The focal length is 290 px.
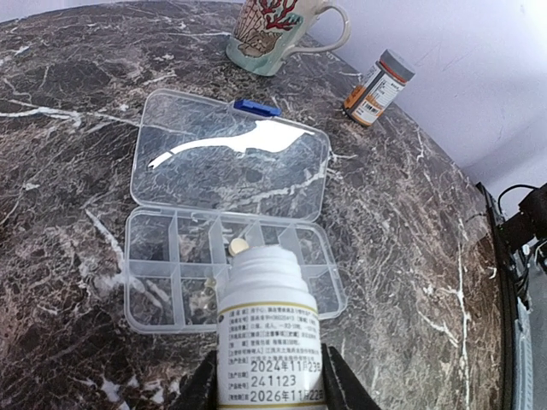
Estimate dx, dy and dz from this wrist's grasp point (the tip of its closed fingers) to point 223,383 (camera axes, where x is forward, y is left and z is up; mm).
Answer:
(-22, 14, 5)

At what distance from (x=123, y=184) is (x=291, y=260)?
12.4 centimetres

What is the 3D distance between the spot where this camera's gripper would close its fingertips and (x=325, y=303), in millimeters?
86

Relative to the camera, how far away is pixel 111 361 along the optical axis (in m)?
0.110

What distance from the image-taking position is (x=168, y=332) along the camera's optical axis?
0.130 metres

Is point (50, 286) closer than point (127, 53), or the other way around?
point (50, 286)

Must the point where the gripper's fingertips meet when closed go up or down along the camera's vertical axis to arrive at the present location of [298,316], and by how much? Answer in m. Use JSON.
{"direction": "up", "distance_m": 0.022}

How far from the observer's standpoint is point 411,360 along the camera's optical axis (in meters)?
0.190

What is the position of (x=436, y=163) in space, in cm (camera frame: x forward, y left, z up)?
(48.0, -31.6, 7.9)

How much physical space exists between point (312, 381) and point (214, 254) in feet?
0.354

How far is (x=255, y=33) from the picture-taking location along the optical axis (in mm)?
293

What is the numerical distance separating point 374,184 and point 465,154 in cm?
48.4

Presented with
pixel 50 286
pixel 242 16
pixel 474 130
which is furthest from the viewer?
pixel 474 130

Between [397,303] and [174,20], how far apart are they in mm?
436

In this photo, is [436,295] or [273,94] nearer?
[436,295]

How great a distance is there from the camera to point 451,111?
575mm

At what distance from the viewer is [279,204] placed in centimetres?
22.2

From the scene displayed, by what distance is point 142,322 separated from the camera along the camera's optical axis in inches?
5.03

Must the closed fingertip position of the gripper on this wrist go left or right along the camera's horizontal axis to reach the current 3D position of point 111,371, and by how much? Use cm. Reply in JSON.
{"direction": "left", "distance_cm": 7.4}

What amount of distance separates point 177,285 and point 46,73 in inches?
8.42

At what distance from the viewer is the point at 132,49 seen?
25.5cm

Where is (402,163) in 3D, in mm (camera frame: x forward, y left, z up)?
(391, -196, 62)

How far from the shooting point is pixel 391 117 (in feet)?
1.627

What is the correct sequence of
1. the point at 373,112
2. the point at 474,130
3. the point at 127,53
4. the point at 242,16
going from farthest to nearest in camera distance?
the point at 474,130
the point at 373,112
the point at 242,16
the point at 127,53

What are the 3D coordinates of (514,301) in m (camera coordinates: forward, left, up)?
(0.350, -0.417, -0.159)

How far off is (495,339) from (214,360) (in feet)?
1.229

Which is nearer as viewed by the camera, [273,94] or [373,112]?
[273,94]
